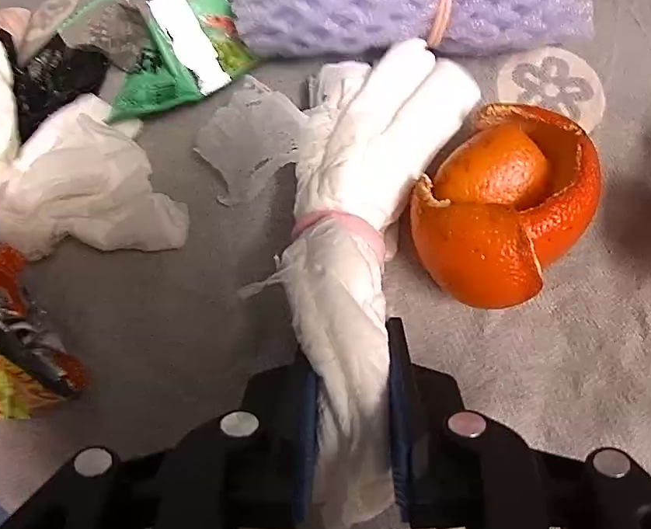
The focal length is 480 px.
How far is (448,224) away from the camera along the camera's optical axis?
0.116 meters

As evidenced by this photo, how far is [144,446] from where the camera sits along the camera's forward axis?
12.9cm

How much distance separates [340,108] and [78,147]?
9.5 cm

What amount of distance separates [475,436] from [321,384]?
37mm

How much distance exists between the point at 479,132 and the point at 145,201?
10.9 cm

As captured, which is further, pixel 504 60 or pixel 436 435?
pixel 504 60

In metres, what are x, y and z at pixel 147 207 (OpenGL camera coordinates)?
(-0.060, 0.018, -0.152)

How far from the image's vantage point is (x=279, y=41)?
0.152 meters

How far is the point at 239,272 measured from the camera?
147 millimetres

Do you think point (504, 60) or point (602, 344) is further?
point (504, 60)

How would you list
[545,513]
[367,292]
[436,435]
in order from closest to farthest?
[545,513] → [436,435] → [367,292]

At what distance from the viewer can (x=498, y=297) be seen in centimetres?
11.3

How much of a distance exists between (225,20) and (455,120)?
0.096 metres

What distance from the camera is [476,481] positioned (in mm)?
71

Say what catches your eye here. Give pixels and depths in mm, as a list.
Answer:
- bedspread (621,384): 113 mm

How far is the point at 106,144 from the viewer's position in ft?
0.504

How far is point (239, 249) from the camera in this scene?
0.151 m

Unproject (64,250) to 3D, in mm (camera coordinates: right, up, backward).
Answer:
(-98, 3, -160)
